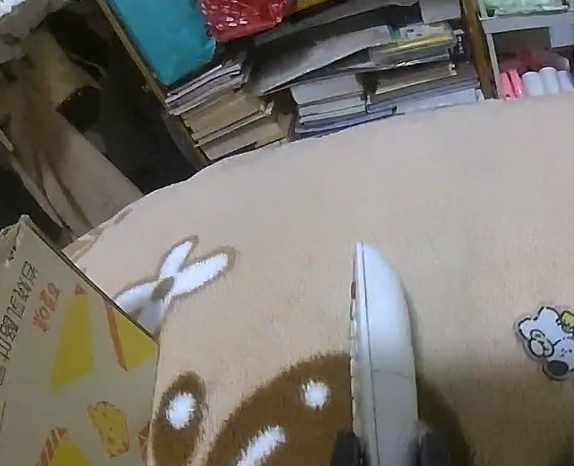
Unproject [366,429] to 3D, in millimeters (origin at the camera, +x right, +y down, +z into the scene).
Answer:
(20, 52, 107)

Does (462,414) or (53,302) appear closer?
(462,414)

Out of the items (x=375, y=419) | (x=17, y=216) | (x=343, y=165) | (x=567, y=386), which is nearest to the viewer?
(x=375, y=419)

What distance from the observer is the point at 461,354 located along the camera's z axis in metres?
0.161

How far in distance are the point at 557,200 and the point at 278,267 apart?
15.3 centimetres

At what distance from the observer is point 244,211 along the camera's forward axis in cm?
31.0

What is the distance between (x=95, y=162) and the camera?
96.8 centimetres

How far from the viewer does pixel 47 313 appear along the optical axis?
17.4 cm

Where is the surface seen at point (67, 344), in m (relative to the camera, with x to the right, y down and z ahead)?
(-0.101, 0.043, 0.178)

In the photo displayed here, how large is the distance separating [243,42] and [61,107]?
1.424 ft

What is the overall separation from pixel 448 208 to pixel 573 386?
0.383 ft

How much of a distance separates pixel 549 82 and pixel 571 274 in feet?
2.869

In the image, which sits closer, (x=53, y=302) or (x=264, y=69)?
(x=53, y=302)

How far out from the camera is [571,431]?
0.389 ft

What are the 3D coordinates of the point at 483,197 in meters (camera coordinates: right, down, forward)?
(0.101, -0.022, 0.217)

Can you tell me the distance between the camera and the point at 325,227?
25.2 cm

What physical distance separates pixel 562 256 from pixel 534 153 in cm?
8.3

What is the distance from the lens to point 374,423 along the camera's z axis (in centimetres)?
10.8

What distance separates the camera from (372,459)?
0.101 meters

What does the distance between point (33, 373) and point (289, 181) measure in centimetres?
20.8

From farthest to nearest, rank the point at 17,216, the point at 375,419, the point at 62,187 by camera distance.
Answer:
the point at 62,187
the point at 17,216
the point at 375,419

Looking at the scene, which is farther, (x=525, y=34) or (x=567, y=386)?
(x=525, y=34)

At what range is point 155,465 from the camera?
0.189 metres
